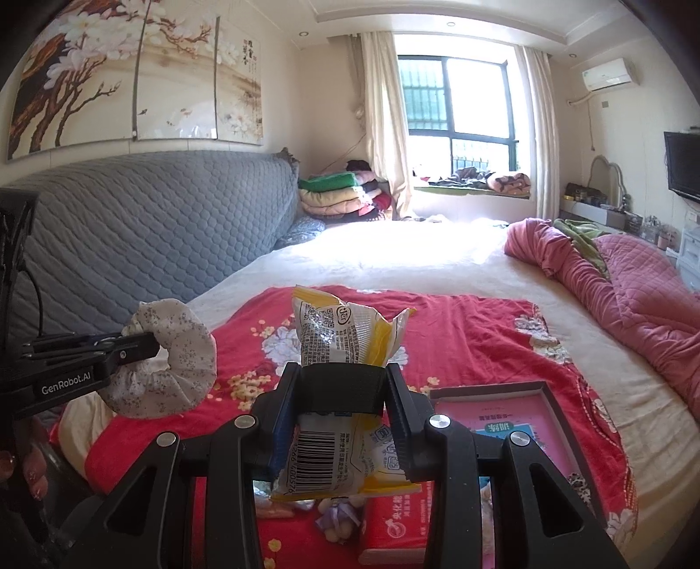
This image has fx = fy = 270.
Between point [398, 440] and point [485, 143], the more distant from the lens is point [485, 143].
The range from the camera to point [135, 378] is 13.7 cm.
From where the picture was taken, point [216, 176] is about 106.6 cm away.
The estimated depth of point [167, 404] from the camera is 14.7 cm.
